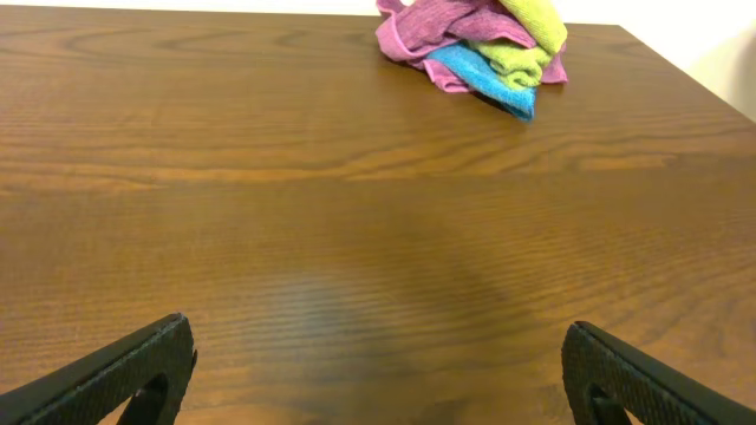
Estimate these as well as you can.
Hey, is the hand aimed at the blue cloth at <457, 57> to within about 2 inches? no
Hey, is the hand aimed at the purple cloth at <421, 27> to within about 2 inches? no
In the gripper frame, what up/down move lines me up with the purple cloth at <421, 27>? 8.0 centimeters up
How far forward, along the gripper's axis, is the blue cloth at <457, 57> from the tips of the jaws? 38.3 centimeters
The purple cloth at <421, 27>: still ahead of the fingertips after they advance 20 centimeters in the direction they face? yes
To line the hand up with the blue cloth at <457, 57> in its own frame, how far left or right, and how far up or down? 8.9 centimeters right, 5.1 centimeters up
